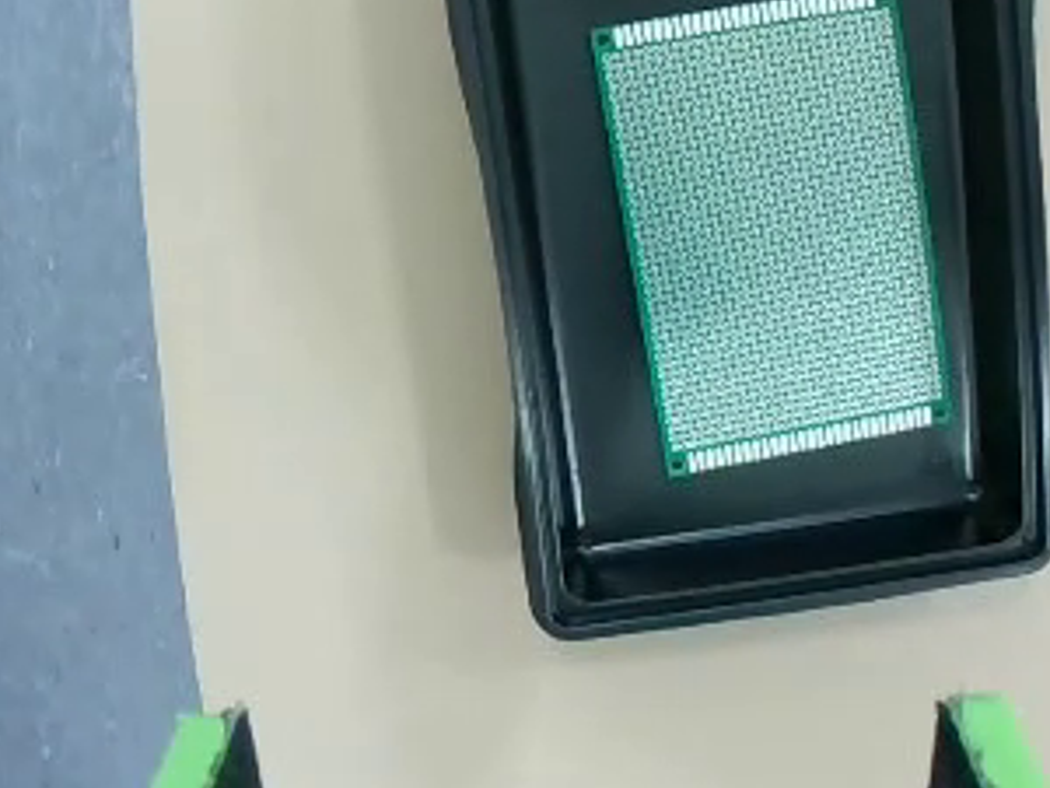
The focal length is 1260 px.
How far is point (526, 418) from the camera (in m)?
0.304
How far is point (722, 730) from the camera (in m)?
0.358
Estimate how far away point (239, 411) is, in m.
0.332
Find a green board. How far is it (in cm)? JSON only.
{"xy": [761, 117], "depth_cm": 31.9}
